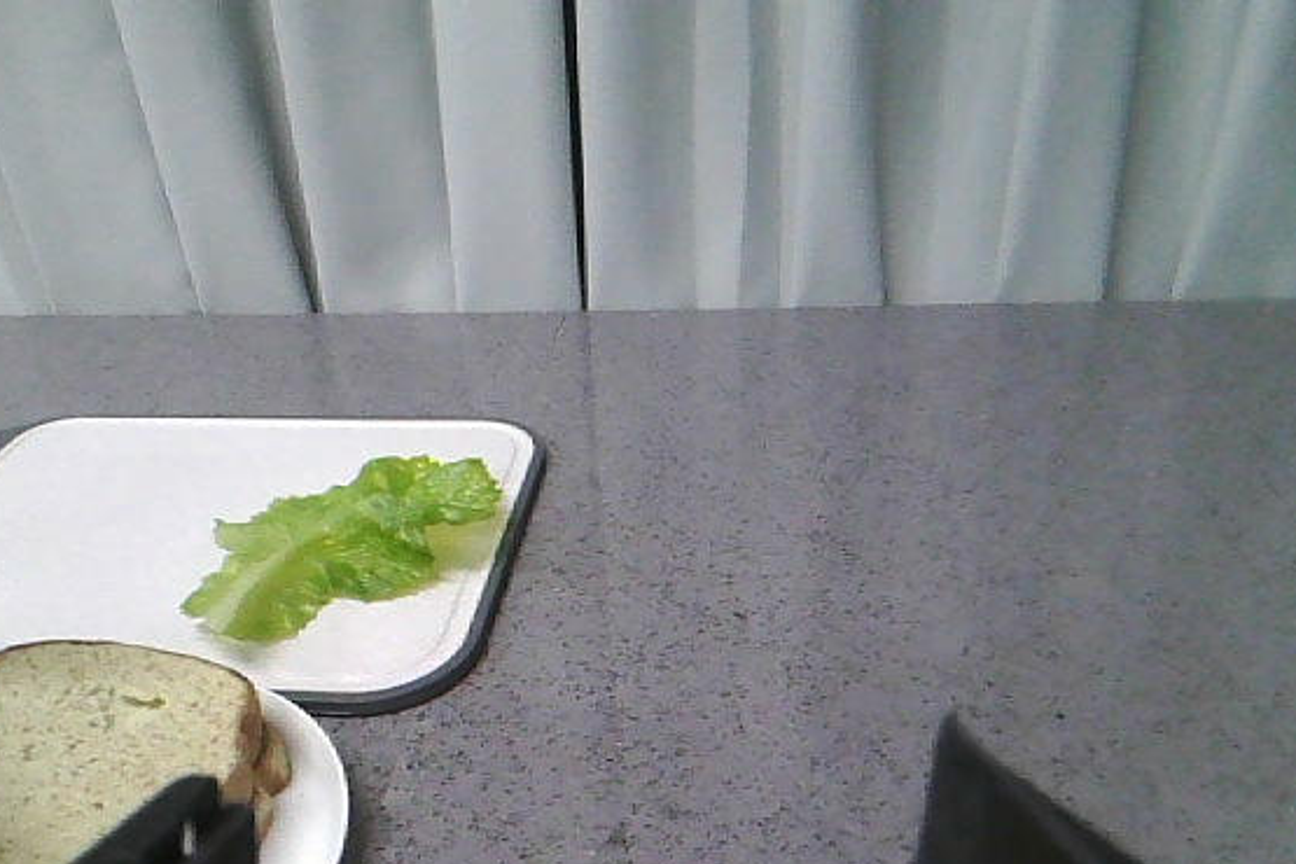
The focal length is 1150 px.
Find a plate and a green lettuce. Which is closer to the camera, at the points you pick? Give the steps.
Plate: pixel (304, 818), depth ≈ 37.2 cm
Green lettuce: pixel (344, 545), depth ≈ 51.0 cm
Compare the depths: 37.2 < 51.0
Closer: plate
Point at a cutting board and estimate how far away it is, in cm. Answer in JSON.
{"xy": [54, 526], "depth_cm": 57.2}
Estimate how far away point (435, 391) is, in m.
0.70
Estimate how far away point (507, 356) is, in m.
0.74
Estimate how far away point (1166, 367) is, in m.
0.66
